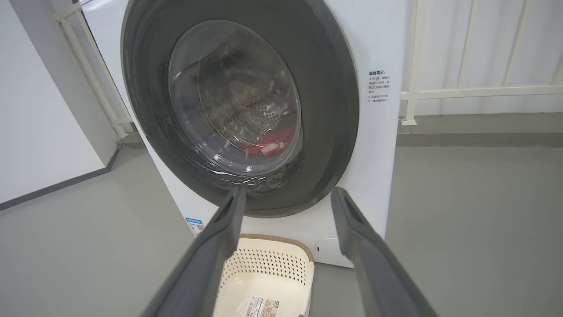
(1) Is the door located at [330, 110] nearer than 54 centimeters to the camera or not? Write 1 for yes and 0 for no.
Solution: 1
(2) So how far away from us is the white wall located at [39, 131] in this picture?
Solution: 118.5 centimeters
(3) Distance of the white wall located at [39, 131] relative to the door located at [330, 110]?
Solution: 171.6 centimeters
(4) Can you tell me which is farther away, point [120, 143] or point [403, 148]?
Solution: point [120, 143]
